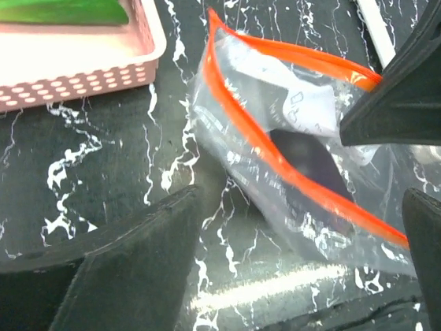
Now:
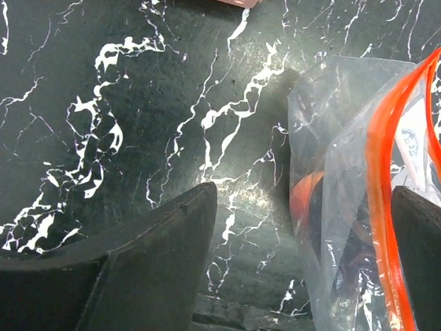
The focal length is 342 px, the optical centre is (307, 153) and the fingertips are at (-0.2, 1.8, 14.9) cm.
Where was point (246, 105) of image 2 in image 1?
[189, 154]
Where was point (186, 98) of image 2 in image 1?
[139, 174]
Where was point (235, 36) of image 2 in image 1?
[153, 108]
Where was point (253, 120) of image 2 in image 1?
[202, 162]
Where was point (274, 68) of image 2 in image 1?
[195, 115]
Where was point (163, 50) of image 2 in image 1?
[100, 146]
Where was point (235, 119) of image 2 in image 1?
[187, 169]
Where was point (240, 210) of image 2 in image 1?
[232, 239]
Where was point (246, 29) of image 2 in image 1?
[158, 99]
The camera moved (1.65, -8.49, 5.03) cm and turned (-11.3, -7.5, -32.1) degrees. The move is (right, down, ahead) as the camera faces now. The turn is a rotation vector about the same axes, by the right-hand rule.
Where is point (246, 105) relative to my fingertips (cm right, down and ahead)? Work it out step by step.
Match in image 1: (189, 154)
Lens distortion: small
With the camera's turn undone = (189, 154) rotated by (11.3, 7.5, 32.1) degrees = (268, 39)
Disparity in y = 39 - 105 = -66 px
Pixels from centre = 39 - 153 = -114 px
Depth = (focal length * move down - pixels from centre * move ahead) / disparity = (342 * (-8.49) - (-114) * 5.03) / (-66) = (-2903.58 - (-573.42)) / (-66) = -2330.16 / (-66) = 35.3 cm
Right of the camera = (x - centre x) * depth / focal length = (246 - 307) * 35.3 / 342 = -6.3 cm
Down from the camera = (y - centre y) * depth / focal length = (105 - 153) * 35.3 / 342 = -5.0 cm
From the fingertips = (right, down, depth) - fingertips = (-6.3, -5.0, 35.3) - (-0.2, 1.8, 14.9) = (-6.1, -6.8, 20.4) cm
If I closed now, would that point be between the fingertips? no
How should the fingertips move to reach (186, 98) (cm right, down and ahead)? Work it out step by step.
Match in image 1: (139, 174)
Lens distortion: small
With the camera's turn undone = (139, 174) rotated by (11.3, 7.5, 32.1) degrees = (217, 31)
Disparity in y = 31 - 98 = -67 px
Pixels from centre = 31 - 153 = -122 px
Depth = (focal length * move down - pixels from centre * move ahead) / disparity = (342 * (-8.49) - (-122) * 5.03) / (-67) = (-2903.58 - (-613.66)) / (-67) = -2289.92 / (-67) = 34.2 cm
Right of the camera = (x - centre x) * depth / focal length = (186 - 307) * 34.2 / 342 = -12.1 cm
Down from the camera = (y - centre y) * depth / focal length = (98 - 153) * 34.2 / 342 = -5.5 cm
From the fingertips = (right, down, depth) - fingertips = (-12.1, -5.5, 34.2) - (-0.2, 1.8, 14.9) = (-11.9, -7.3, 19.3) cm
If I closed now, would that point be between the fingertips? no
